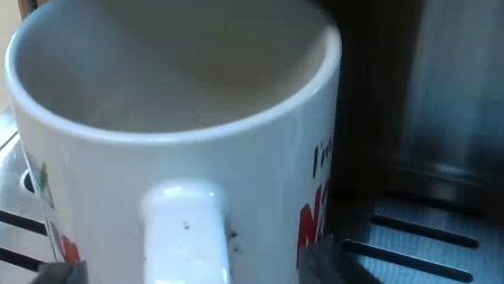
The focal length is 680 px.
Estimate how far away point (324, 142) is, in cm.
16.5
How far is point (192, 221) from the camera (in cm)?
13.6
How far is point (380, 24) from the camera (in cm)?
23.6
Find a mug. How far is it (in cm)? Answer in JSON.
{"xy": [256, 180], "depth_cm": 15.0}
